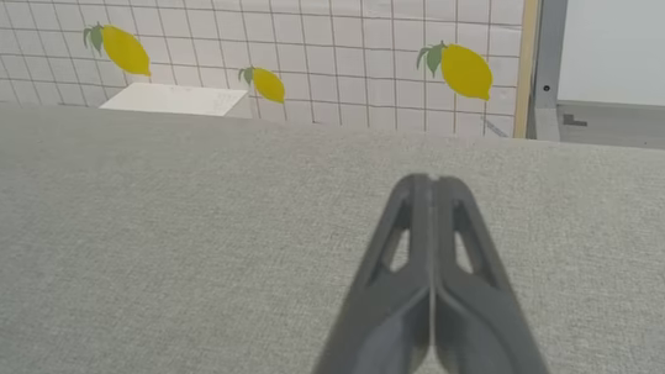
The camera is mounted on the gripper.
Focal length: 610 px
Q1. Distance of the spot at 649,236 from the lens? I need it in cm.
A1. The depth is 32.7 cm.

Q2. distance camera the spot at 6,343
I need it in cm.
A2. About 30.6 cm from the camera.

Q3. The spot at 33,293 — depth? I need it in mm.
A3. Roughly 332 mm.

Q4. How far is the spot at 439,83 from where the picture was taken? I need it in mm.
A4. It's roughly 929 mm from the lens.

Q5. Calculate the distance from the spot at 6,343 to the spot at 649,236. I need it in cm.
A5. It's about 32.9 cm.

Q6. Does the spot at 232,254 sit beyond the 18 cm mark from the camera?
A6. yes

